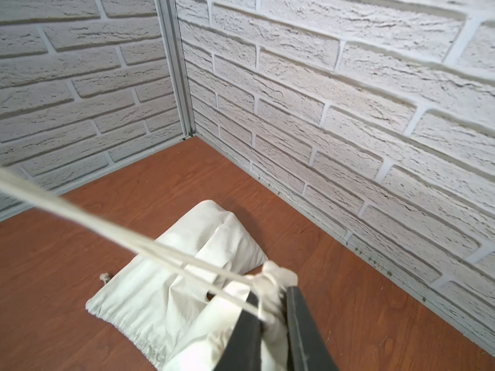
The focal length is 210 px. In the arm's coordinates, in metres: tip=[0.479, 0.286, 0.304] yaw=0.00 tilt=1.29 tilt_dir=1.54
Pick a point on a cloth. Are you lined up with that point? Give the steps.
Cloth: pixel (152, 303)
Where the gripper would land if lowered vertically: (278, 301)
Gap right in the image: about -0.169 m
Gap up in the image: about 0.079 m
Image right, in the arm's axes = (cos(yaw), sin(yaw)) = (cos(0.00), sin(0.00)) = (1.000, 0.000)
Image up, in the arm's axes = (-sin(yaw), cos(yaw)) = (0.000, 1.000)
Move = gap right * image right + gap up * image up = -0.169 * (1.000, 0.000) + 0.079 * (0.000, 1.000) = (-0.169, 0.079) m
New position = tip + move = (0.479, 0.286) + (-0.169, 0.079) = (0.310, 0.365) m
Distance to move = sqrt((-0.169)^2 + 0.079^2) = 0.187 m
Lined up (within 0.02 m)? 0.187 >= 0.02, so no
